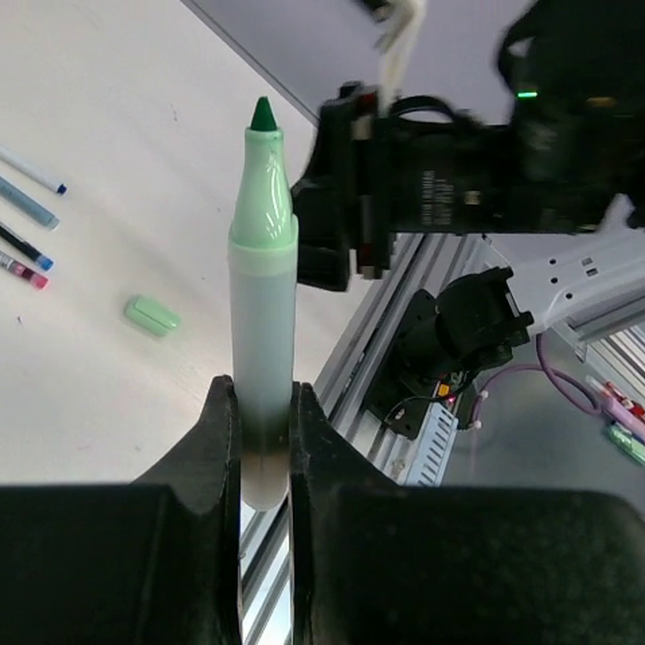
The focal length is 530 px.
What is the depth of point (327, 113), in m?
0.253
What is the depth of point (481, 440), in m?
0.607
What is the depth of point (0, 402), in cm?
37.2
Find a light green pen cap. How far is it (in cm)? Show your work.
Location: (145, 312)
Edges: (130, 302), (173, 329)
Apparent size = √((173 - 130)² + (329 - 302)²) = 51 px
Actual size ≈ 4.3 cm
Depth = focal length · actual size / apparent size = 530 · 4.3 / 51 = 44.7 cm
